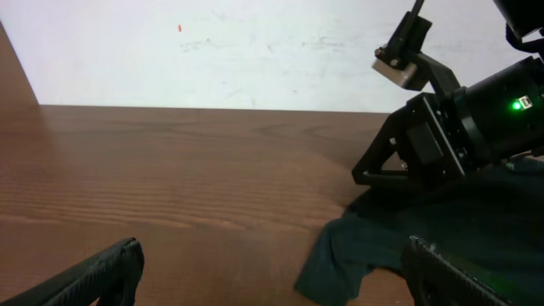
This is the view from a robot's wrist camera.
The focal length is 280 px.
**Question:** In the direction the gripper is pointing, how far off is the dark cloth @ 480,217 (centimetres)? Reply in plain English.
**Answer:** The fingertips would come level with the dark cloth @ 480,217 after a forward move of 19.6 centimetres.

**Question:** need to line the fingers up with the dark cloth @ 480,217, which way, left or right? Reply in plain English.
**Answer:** With respect to the fingers, the dark cloth @ 480,217 is located on the right.

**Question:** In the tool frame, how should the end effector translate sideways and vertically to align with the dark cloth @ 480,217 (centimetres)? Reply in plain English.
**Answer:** The in-plane displacement from the gripper axis to the dark cloth @ 480,217 amounts to 25.3 centimetres right and 14.5 centimetres down.

